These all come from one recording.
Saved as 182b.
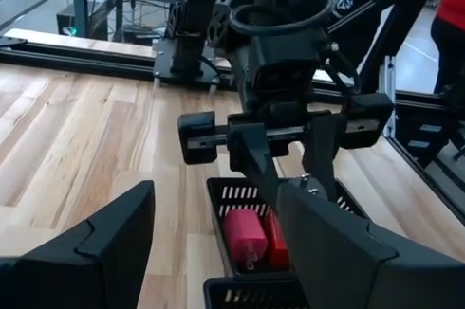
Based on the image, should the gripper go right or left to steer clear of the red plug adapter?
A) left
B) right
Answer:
A) left
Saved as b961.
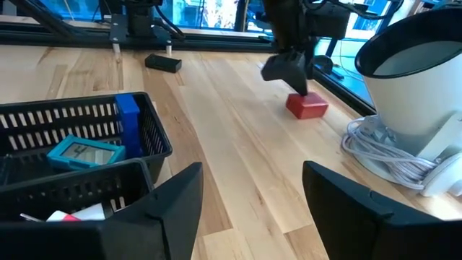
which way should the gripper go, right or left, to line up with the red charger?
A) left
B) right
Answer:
B) right
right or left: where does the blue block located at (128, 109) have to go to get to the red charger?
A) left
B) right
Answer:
B) right
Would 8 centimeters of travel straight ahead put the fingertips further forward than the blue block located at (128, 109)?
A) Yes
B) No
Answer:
B) No
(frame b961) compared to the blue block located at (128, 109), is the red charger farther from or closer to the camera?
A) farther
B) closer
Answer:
A) farther
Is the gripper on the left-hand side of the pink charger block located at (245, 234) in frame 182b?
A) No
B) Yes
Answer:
B) Yes
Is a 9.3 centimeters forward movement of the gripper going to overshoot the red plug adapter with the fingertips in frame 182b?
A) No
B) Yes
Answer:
A) No
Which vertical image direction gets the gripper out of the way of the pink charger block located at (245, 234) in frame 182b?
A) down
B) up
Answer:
B) up
